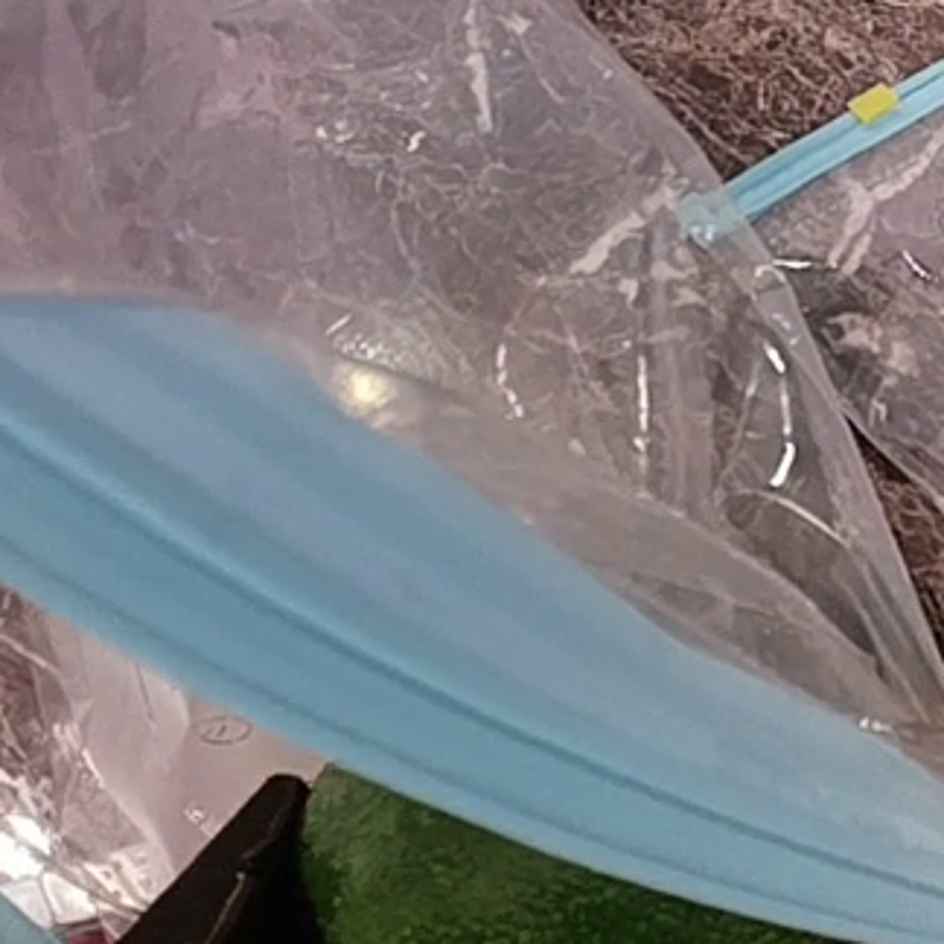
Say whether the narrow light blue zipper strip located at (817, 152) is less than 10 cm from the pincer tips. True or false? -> False
